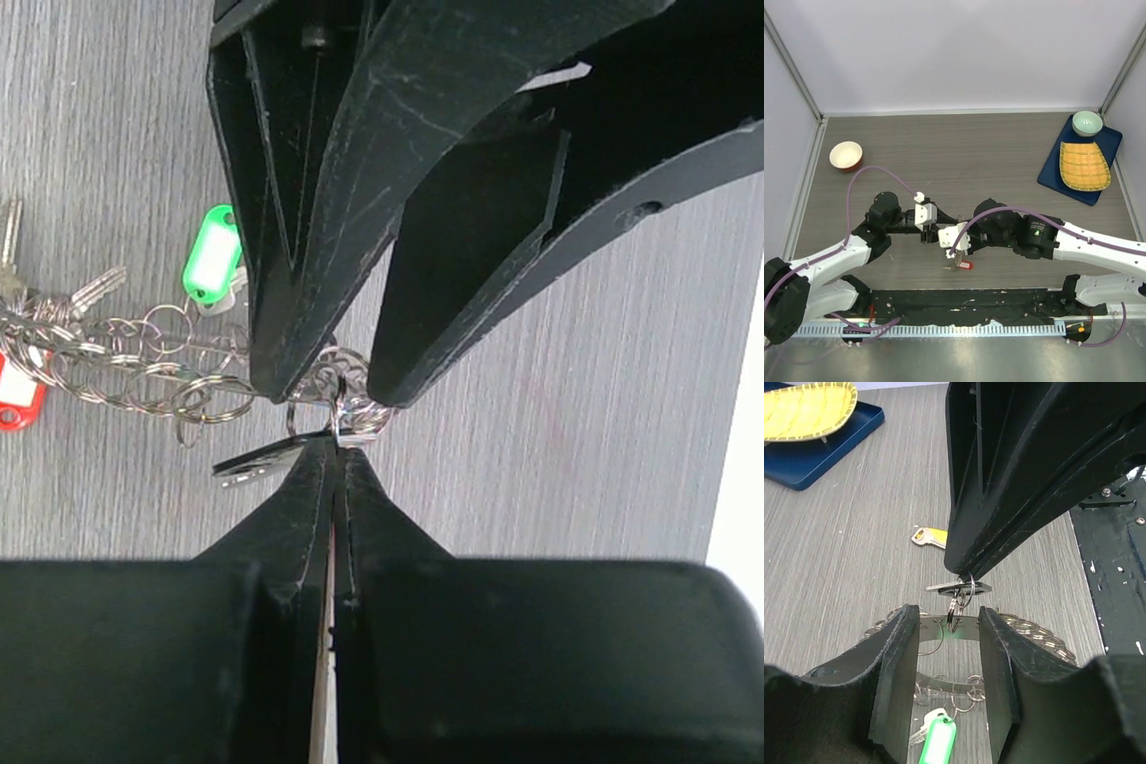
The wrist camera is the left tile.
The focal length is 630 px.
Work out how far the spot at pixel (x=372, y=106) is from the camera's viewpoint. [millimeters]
The camera is 82 millimeters from the spot at pixel (x=372, y=106).
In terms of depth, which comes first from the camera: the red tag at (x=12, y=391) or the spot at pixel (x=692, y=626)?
The spot at pixel (x=692, y=626) is closer to the camera.
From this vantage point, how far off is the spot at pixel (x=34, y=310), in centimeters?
Around 24.8 centimeters.
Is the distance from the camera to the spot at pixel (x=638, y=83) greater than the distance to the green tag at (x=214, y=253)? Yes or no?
no
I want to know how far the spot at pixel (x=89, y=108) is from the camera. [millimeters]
Roughly 252 millimeters.
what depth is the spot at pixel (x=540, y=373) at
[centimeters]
About 44.9 centimeters from the camera.
